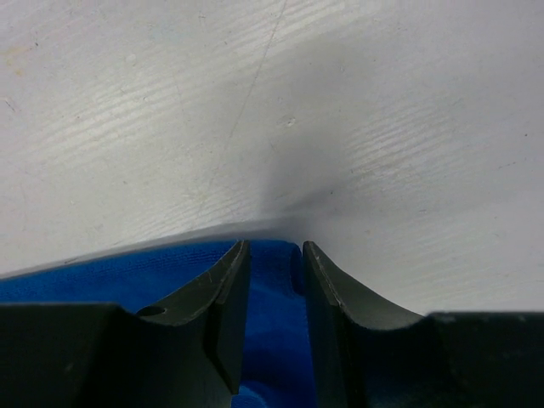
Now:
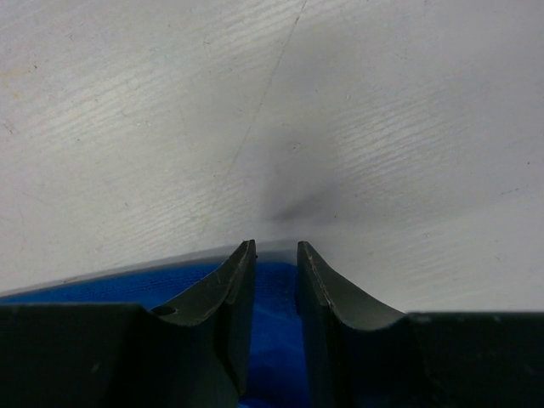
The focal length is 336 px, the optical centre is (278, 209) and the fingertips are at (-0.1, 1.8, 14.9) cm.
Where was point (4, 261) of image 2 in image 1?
[6, 242]
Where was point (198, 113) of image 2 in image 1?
[194, 88]
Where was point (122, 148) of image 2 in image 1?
[121, 124]
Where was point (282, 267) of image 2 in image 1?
[277, 244]
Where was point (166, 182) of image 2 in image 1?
[163, 159]
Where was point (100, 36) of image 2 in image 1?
[99, 12]
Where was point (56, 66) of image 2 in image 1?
[56, 43]
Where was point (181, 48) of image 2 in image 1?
[177, 23]
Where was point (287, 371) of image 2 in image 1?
[285, 354]
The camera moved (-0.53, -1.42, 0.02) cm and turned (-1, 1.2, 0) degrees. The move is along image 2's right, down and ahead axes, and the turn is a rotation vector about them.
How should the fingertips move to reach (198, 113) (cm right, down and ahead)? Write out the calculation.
Same point in image 1: (194, 88)
Lens distortion: small
With the camera's turn undone = (194, 88) rotated by (1, -1.2, 0) degrees = (186, 81)
Disparity in y = 81 − 113 = -32 px
Pixels from centre = 81 − 209 = -128 px
Depth = (focal length × move down − pixels from centre × move ahead) ÷ disparity = (336 × (-1.42) − (-128) × 0.02) ÷ (-32) = (-477.12 − (-2.56)) ÷ (-32) = -474.56 ÷ (-32) = 14.8 cm
Right of the camera = (x − centre x) × depth ÷ focal length = (198 − 278) × 14.8 ÷ 336 = -3.5 cm
Down from the camera = (y − centre y) × depth ÷ focal length = (113 − 209) × 14.8 ÷ 336 = -4.2 cm
Offset = (right, down, depth) − fingertips = (-3.5, -4.2, 14.8) − (-0.1, 1.8, 14.9) = (-3.4, -6.0, -0.1) cm
Between the fingers? no
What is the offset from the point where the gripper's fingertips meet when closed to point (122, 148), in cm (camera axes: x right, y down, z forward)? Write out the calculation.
Same point in image 1: (121, 124)
Lens distortion: small
With the camera's turn undone = (121, 124) rotated by (1, -1.2, 0) degrees = (112, 117)
Disparity in y = 117 − 148 = -31 px
Pixels from centre = 117 − 209 = -92 px
Depth = (focal length × move down − pixels from centre × move ahead) ÷ disparity = (336 × (-1.42) − (-92) × 0.02) ÷ (-31) = (-477.12 − (-1.84)) ÷ (-31) = -475.28 ÷ (-31) = 15.3 cm
Right of the camera = (x − centre x) × depth ÷ focal length = (122 − 278) × 15.3 ÷ 336 = -7.1 cm
Down from the camera = (y − centre y) × depth ÷ focal length = (148 − 209) × 15.3 ÷ 336 = -2.8 cm
Offset = (right, down, depth) − fingertips = (-7.1, -2.8, 15.3) − (-0.1, 1.8, 14.9) = (-7.0, -4.6, 0.4) cm
Between the fingers? no
